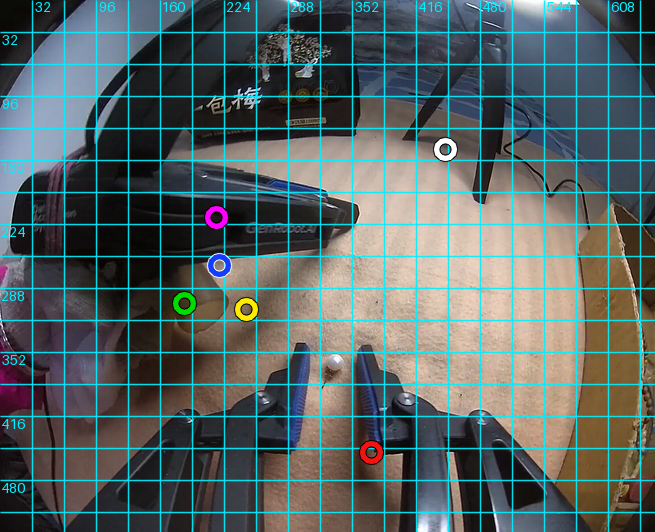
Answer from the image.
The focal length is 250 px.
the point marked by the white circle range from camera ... 234 mm
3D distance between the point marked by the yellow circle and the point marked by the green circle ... 54 mm
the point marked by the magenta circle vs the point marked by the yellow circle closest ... The point marked by the magenta circle
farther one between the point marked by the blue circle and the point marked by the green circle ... The point marked by the blue circle
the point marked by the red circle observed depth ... 99 mm
